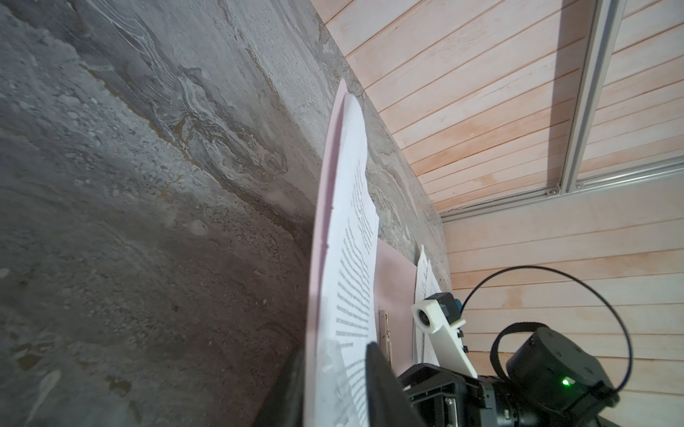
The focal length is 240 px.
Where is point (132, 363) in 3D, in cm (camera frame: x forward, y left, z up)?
(11.6, 9.9, -6.5)

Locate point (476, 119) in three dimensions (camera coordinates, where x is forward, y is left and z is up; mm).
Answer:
(589, -347, 233)

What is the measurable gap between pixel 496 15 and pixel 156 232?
0.577 m

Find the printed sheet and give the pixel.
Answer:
(355,281)

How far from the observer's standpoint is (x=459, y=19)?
0.417 metres

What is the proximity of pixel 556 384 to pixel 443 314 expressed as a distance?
11.2cm

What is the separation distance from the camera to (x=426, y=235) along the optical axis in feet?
2.201

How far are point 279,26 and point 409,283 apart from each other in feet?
1.402

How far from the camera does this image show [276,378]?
0.591 ft

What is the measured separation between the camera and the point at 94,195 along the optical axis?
4.64 inches

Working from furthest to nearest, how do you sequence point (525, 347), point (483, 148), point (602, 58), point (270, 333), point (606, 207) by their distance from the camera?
point (606, 207)
point (483, 148)
point (602, 58)
point (525, 347)
point (270, 333)

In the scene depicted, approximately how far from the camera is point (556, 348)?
24.8 cm

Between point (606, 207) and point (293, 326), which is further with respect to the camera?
point (606, 207)

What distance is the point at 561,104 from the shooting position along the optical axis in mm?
553

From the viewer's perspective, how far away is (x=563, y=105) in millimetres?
555

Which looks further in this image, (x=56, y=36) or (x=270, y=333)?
(x=270, y=333)

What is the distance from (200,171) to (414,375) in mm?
295

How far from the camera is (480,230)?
0.885 meters
